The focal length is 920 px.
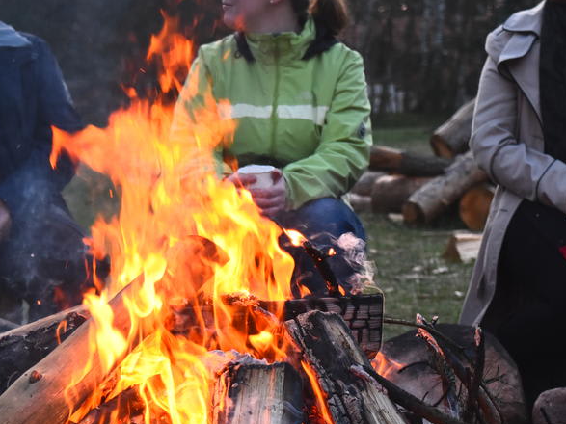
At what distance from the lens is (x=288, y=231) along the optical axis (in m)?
3.14

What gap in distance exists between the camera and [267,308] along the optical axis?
9.00 feet

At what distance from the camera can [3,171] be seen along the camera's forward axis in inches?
169

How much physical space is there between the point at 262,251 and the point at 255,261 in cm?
4

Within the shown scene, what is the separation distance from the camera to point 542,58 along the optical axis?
12.9ft

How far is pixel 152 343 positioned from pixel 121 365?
130 mm

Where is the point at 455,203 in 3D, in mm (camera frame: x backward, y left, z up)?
(-9894, -1865, 88)

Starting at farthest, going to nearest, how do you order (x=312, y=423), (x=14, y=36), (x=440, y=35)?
(x=440, y=35), (x=14, y=36), (x=312, y=423)

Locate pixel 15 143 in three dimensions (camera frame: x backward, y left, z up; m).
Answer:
(-4.31, 1.25, 0.32)

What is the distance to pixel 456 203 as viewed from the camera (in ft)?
32.5

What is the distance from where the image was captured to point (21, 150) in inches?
171

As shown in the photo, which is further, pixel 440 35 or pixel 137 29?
pixel 440 35

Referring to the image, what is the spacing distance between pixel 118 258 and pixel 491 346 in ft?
4.83

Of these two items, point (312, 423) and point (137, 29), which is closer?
point (312, 423)

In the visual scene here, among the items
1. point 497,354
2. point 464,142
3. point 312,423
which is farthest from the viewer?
point 464,142

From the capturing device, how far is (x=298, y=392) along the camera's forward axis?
2386 millimetres

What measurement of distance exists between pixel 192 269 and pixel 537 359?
1725 millimetres

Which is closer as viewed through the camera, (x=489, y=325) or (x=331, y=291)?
(x=331, y=291)

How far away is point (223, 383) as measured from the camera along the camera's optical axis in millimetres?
2390

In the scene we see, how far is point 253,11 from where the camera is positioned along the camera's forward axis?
13.5 ft

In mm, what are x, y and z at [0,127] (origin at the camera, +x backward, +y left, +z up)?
(-4277, 1311, 392)

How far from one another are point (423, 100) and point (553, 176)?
80.7ft

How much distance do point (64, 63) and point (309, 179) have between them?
25.8ft
